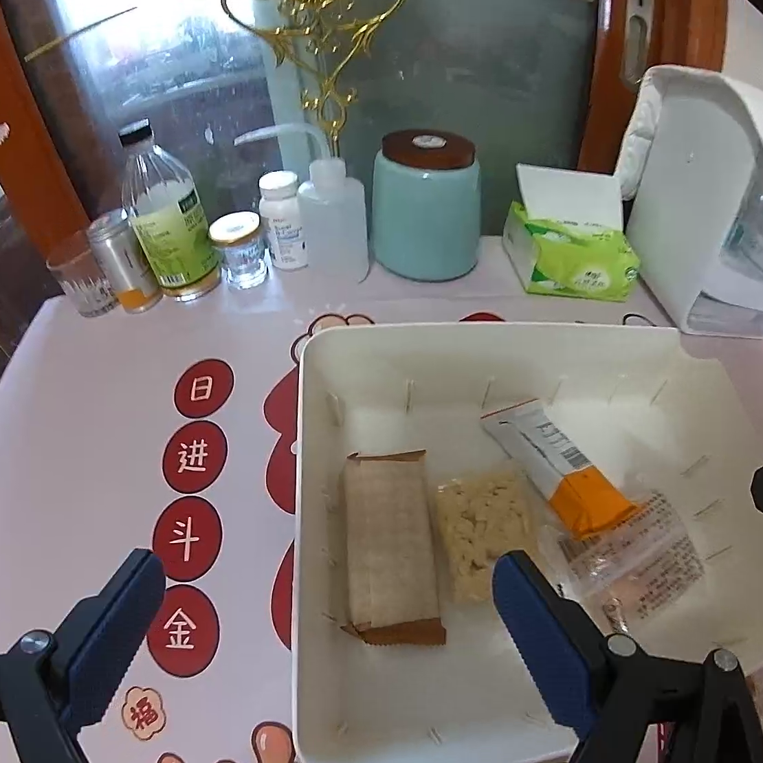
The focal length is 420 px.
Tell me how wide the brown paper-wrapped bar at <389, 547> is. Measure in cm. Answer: 5.4 centimetres
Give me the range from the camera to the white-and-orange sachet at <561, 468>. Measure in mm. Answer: 239 millimetres
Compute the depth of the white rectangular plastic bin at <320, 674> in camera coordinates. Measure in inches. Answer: 7.0 inches
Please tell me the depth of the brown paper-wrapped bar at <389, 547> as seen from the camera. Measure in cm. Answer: 25.2 centimetres
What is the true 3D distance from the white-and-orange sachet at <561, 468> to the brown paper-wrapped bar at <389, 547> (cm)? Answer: 12.1 centimetres
